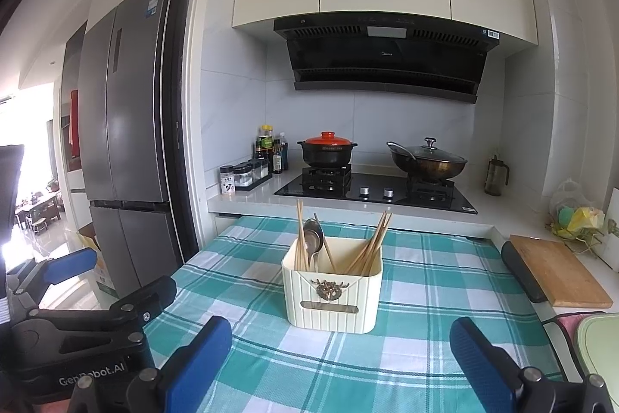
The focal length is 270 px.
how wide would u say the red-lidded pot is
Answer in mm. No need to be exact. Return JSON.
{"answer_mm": 194}
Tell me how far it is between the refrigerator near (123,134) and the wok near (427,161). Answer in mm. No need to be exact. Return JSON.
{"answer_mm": 1184}
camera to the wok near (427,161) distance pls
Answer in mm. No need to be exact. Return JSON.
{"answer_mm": 827}
